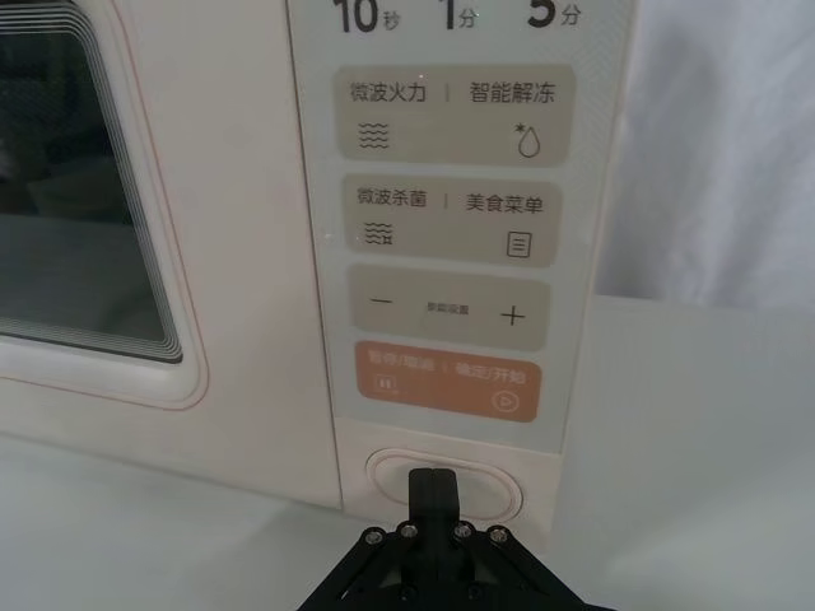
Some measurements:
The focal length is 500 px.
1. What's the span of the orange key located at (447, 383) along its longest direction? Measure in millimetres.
60 millimetres
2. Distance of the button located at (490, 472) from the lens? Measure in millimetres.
174 millimetres
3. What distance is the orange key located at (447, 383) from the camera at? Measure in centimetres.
16.0 centimetres
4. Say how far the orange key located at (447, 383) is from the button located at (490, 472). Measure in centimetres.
4.0 centimetres
